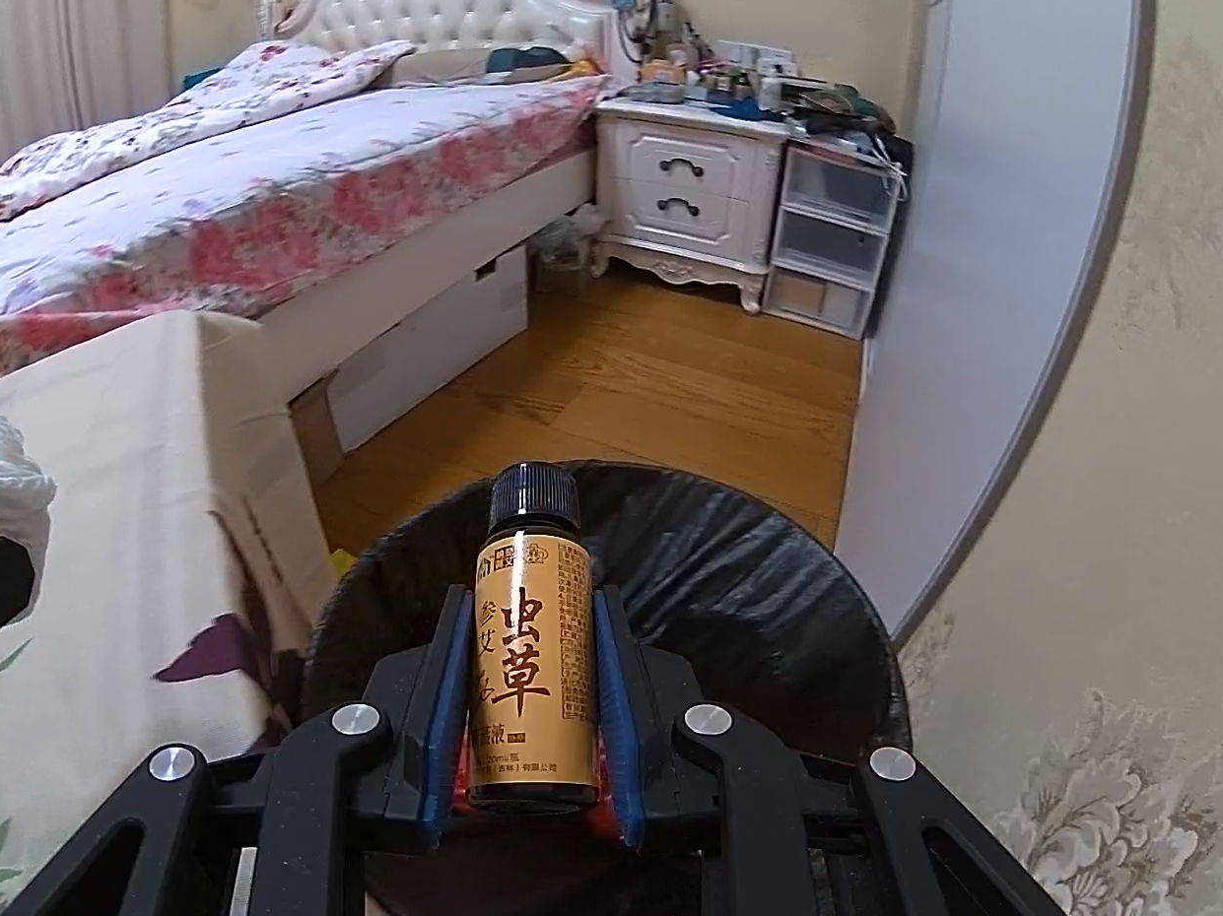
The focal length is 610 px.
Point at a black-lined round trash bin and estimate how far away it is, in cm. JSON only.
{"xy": [721, 582], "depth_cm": 30.5}
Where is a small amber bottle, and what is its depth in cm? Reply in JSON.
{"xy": [530, 706], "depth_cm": 9.6}
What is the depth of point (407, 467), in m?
1.189
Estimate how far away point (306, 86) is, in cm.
152.3
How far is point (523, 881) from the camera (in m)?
0.224
